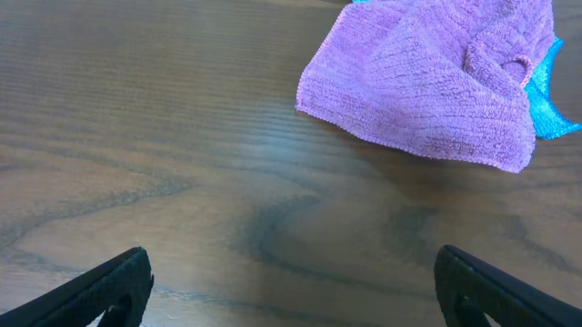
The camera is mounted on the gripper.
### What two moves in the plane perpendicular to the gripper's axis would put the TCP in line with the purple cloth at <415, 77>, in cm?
8.0 centimetres right, 4.2 centimetres up

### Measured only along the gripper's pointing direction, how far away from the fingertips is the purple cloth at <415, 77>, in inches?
4.8 inches

